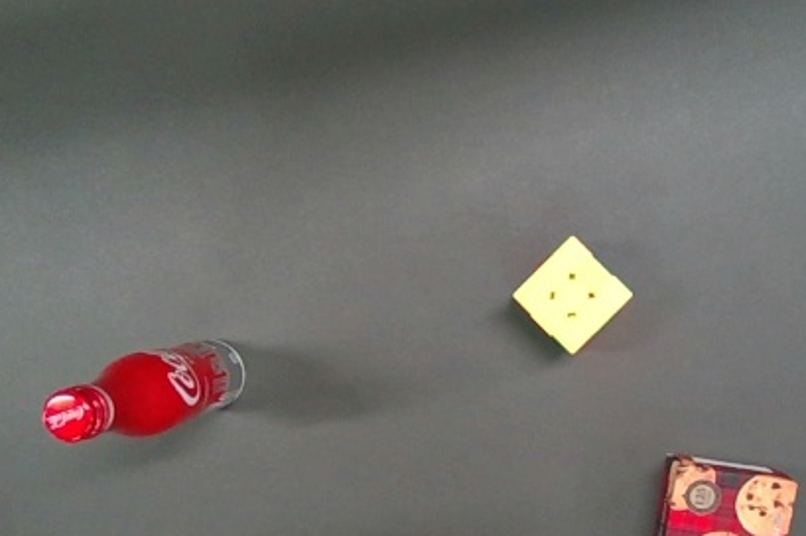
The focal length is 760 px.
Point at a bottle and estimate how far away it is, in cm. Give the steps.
Location: (146, 393)
Edge pixels: (136, 352), (151, 434)
Apparent size = sqrt((151 - 136)^2 + (434 - 352)^2) = 83 px
True size: about 5.1 cm
Distance from the camera = focal length * true size / apparent size = 760 * 5.1 / 83 = 46.7 cm
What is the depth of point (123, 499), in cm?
58.4
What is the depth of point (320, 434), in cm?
57.2
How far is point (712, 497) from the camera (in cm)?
52.4
